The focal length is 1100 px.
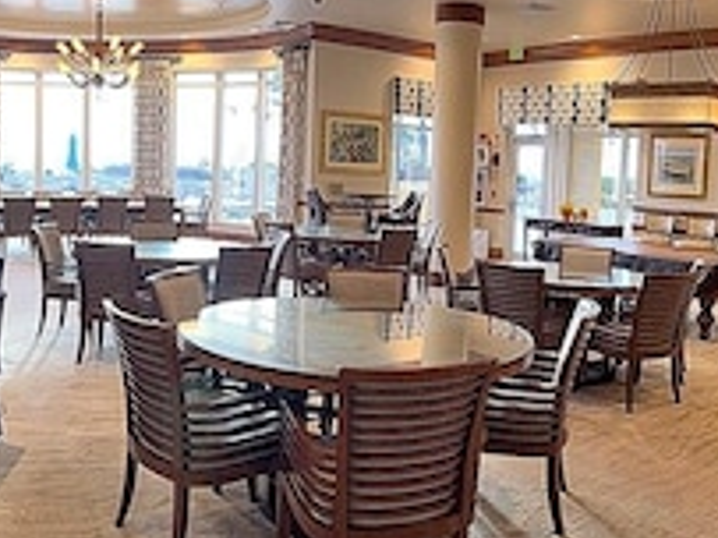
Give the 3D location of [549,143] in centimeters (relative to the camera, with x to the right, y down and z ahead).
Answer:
(260, -171, 1498)

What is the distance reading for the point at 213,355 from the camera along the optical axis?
3.90m

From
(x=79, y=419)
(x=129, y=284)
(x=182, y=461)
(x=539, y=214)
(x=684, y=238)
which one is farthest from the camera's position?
(x=539, y=214)

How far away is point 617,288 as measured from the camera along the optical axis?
7172 mm

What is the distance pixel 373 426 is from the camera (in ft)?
10.8

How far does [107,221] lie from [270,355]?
11155 millimetres

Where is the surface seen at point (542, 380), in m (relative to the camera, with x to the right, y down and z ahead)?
(0.81, 0.49, 4.82)

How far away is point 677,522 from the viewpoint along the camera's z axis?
4720 mm

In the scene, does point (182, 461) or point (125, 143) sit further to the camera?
point (125, 143)

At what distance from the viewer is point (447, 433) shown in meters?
3.42

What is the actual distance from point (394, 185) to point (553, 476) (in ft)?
36.3

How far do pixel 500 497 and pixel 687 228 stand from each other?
8717mm

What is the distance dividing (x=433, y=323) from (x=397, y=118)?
10744mm

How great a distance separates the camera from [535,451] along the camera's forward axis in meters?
4.33

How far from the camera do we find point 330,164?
14603mm

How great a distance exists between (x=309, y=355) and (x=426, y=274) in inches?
257

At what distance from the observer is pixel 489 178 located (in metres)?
15.4

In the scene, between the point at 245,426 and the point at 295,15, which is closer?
the point at 245,426

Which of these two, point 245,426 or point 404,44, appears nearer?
point 245,426

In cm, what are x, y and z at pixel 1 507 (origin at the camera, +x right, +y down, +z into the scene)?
(-148, 99, 453)

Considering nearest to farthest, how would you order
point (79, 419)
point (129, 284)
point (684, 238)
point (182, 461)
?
point (182, 461), point (79, 419), point (129, 284), point (684, 238)

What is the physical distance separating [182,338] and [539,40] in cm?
1077

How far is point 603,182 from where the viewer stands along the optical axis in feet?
47.6
